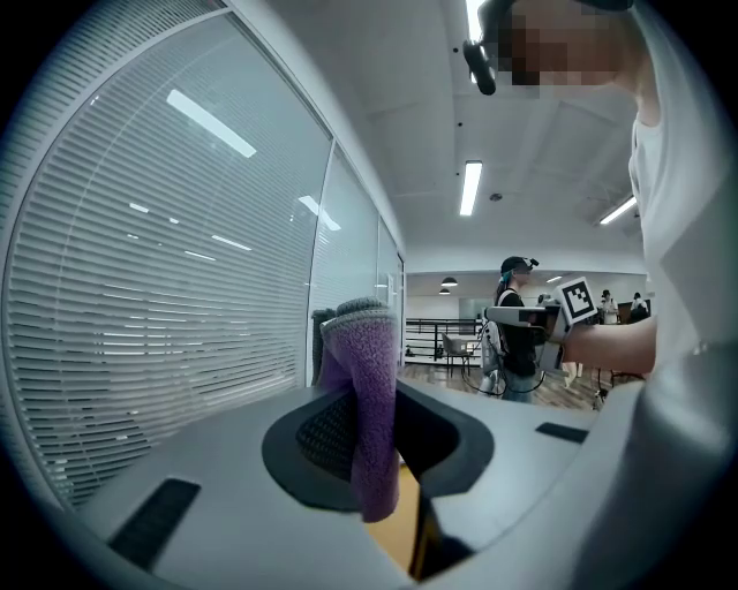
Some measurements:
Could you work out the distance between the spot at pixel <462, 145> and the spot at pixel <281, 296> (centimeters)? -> 325 cm
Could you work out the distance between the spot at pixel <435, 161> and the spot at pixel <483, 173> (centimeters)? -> 100 cm
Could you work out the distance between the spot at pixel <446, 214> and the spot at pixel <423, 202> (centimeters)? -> 69 cm
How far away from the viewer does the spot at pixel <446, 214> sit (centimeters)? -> 359 cm
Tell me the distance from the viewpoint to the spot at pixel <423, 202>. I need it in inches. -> 130 in
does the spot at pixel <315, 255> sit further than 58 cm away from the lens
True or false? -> true
